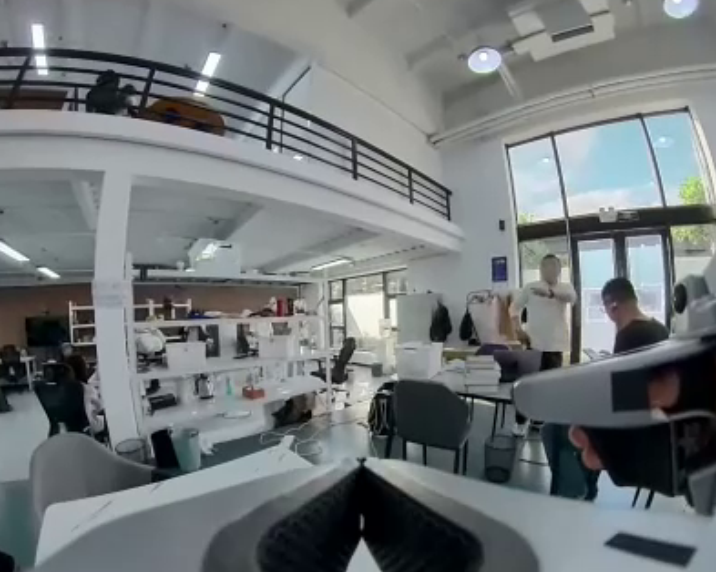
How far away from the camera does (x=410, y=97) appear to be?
473.9 centimetres

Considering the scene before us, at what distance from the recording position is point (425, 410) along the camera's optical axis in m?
1.36

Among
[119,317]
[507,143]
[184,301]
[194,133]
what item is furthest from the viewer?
[184,301]

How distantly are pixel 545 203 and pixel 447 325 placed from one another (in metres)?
2.85

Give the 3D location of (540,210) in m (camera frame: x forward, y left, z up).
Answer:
(4.388, -3.221, 1.420)

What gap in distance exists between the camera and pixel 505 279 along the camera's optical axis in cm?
456.4

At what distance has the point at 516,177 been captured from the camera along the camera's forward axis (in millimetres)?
4710

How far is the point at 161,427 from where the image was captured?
1.73 metres

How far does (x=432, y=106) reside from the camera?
518.1cm

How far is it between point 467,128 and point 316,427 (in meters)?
5.49

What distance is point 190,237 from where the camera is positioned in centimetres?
394.1

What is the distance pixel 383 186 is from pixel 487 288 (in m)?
2.57

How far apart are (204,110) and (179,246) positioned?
265.0 cm

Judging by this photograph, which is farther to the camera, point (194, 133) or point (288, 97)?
point (288, 97)

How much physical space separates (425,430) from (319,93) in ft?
14.39

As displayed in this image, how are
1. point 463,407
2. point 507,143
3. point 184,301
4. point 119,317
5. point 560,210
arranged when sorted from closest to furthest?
point 463,407 → point 119,317 → point 560,210 → point 507,143 → point 184,301

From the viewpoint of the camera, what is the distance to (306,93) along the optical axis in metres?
3.80

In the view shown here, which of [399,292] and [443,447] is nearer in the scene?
[443,447]

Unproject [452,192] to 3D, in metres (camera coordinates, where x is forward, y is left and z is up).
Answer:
(5.362, -1.900, 1.926)

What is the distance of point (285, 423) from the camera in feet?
8.72

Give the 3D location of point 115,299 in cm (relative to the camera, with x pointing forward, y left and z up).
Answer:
(164.2, 178.6, -4.9)

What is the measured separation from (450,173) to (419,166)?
2.787 ft

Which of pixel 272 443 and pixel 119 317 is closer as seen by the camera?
pixel 119 317
